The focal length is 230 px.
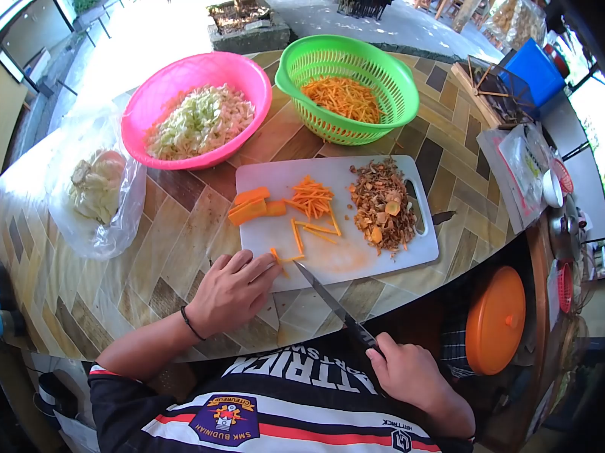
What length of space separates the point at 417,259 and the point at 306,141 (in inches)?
11.05

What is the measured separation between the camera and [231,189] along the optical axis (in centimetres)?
35.0

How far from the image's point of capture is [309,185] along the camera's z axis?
35.0 cm

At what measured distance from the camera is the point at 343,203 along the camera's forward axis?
1.196 ft

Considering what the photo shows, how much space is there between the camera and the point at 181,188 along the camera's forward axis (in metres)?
0.342

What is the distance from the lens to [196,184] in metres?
0.345

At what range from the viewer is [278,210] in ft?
1.138

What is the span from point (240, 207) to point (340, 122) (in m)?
0.185

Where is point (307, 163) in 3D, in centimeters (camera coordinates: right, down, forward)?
(0.8, -10.3, 37.0)

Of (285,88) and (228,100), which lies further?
(228,100)

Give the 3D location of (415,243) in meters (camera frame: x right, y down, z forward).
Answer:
(0.196, 0.030, 0.366)

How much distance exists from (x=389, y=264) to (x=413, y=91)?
0.957 feet

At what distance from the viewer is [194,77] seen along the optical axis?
0.342 m

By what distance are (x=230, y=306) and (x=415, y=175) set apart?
1.259ft

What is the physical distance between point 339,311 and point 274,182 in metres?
0.220

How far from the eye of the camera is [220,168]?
36.0 centimetres

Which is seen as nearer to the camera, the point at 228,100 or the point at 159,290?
the point at 159,290

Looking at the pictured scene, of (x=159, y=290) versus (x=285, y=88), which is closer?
(x=285, y=88)

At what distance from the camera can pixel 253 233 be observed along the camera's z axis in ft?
1.105

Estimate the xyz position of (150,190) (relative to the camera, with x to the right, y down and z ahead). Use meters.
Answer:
(-0.260, -0.061, 0.336)

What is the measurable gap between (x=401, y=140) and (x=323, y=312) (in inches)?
14.13
